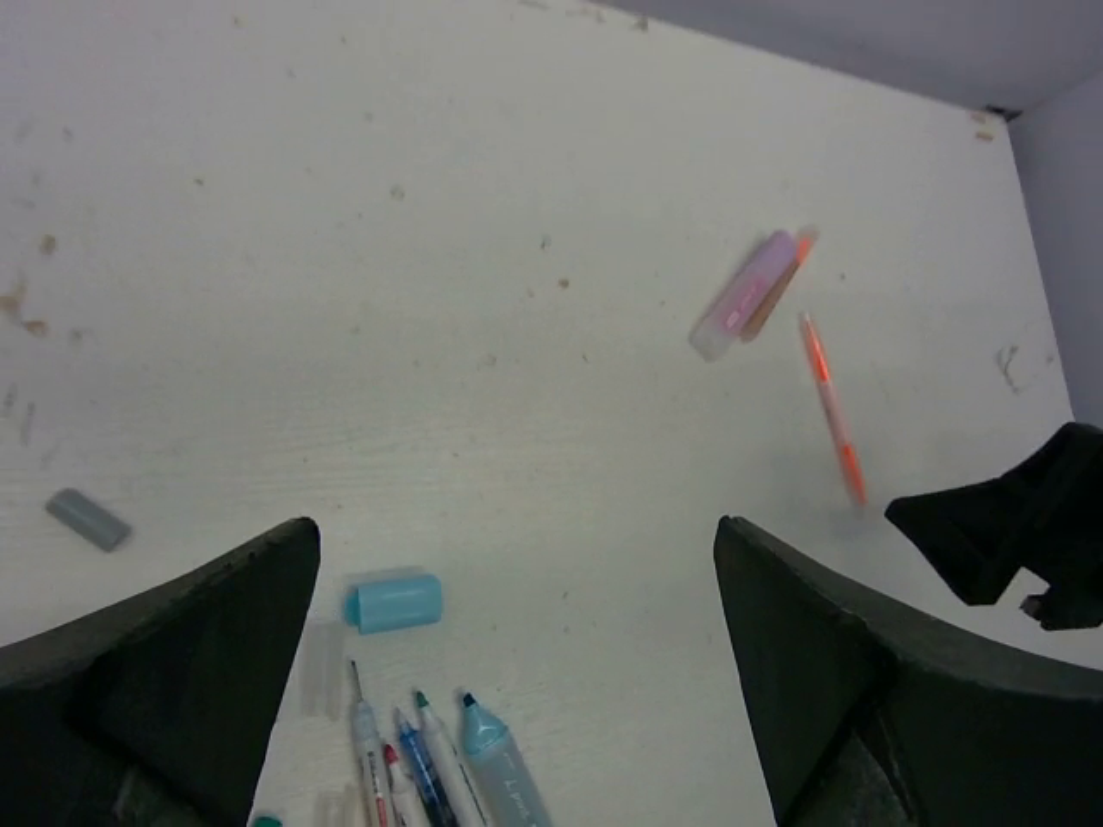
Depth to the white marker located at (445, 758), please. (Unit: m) ~0.32 meters
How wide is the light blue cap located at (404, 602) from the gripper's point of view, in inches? ~1 inch
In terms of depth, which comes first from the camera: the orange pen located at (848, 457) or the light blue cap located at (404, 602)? the light blue cap
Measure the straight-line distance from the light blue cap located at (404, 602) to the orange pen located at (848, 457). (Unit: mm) ~332 millimeters
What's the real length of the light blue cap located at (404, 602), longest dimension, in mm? ~45 millimeters
